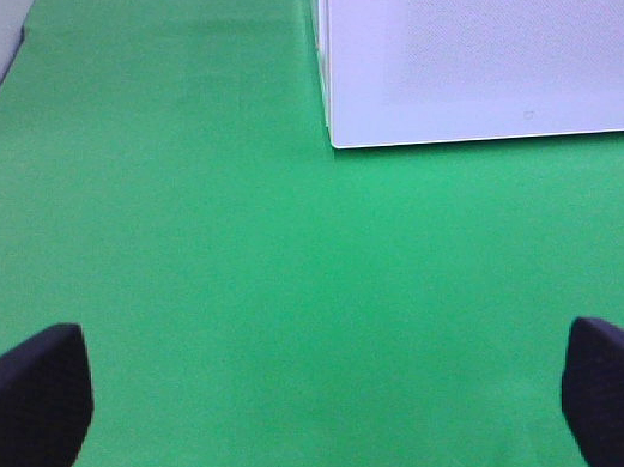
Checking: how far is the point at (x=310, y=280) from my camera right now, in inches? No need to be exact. It's about 17 in away.
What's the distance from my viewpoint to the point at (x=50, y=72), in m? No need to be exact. Estimated at 0.60 m.
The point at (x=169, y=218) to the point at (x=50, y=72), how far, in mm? My estimate is 249 mm.
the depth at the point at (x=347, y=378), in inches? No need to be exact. Somewhere near 15 in.
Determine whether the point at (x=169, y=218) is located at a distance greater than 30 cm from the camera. Yes.
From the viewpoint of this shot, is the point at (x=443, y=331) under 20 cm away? No.
